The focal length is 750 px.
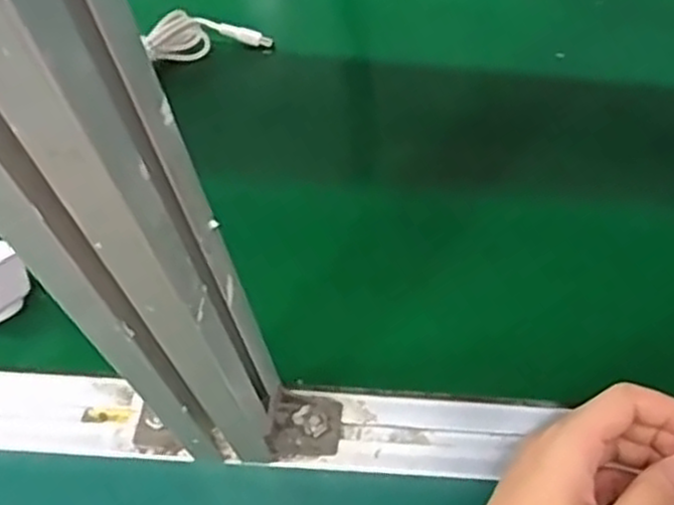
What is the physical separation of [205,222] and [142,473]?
7.64 inches

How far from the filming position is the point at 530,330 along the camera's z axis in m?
0.502

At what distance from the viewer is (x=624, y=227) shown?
0.450 meters

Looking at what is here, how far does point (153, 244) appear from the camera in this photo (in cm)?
22.3

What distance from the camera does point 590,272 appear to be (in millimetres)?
473

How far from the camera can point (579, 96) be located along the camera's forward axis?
492mm

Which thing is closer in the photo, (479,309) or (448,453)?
(448,453)

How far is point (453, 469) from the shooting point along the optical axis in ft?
1.290

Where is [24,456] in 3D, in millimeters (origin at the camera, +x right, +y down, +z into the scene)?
(-151, 100, 420)

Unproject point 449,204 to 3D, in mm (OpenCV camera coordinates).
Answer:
(80, -33, 517)

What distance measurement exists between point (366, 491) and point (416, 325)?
158mm

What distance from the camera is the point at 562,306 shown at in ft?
1.603

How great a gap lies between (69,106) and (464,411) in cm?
29.6

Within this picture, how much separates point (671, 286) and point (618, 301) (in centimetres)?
3.8

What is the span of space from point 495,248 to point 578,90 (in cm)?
12.6

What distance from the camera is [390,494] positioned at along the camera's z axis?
39.2cm

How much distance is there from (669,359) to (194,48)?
15.59 inches

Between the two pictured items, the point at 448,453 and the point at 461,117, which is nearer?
the point at 448,453

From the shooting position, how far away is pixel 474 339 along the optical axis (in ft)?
1.698

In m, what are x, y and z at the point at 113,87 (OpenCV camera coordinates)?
(-0.053, -0.041, 0.194)
